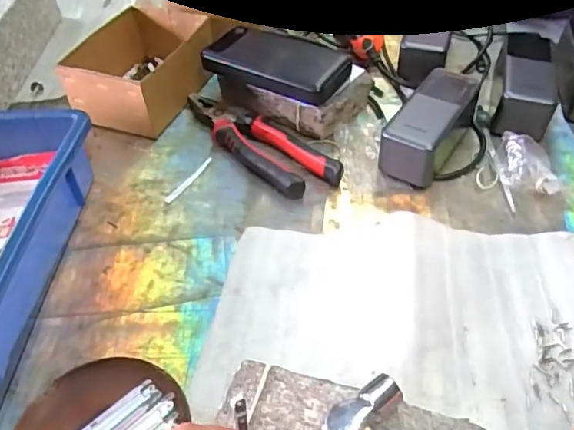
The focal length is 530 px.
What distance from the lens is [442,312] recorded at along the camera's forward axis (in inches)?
15.87

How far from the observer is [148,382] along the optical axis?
1.226 ft

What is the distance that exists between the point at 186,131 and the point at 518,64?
0.36m

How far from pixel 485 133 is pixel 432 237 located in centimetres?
19.3

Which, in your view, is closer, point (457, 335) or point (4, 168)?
point (457, 335)

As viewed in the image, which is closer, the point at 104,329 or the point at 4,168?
the point at 104,329

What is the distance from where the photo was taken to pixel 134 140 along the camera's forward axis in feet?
1.92

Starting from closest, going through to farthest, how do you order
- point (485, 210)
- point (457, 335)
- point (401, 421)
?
point (401, 421) → point (457, 335) → point (485, 210)

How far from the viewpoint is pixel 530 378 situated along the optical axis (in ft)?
1.24

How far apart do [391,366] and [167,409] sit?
0.16 m

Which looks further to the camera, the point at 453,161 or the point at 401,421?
the point at 453,161

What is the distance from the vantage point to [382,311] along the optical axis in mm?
402

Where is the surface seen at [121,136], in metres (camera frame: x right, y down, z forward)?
(-0.185, -0.088, 0.590)

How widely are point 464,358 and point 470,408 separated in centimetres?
3.6

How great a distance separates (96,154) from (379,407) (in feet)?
1.37

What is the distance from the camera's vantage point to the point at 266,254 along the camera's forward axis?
18.12 inches

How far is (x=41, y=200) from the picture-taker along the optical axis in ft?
1.38

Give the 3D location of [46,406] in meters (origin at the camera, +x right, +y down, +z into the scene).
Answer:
(-0.164, 0.131, 0.361)

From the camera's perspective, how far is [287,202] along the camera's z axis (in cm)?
50.6

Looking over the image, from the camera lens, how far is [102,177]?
54.6 cm

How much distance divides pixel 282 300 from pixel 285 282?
1.8 cm

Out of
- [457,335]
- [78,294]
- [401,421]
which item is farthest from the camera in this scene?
[78,294]

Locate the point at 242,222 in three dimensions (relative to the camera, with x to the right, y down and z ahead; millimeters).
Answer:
(-41, 7, 490)
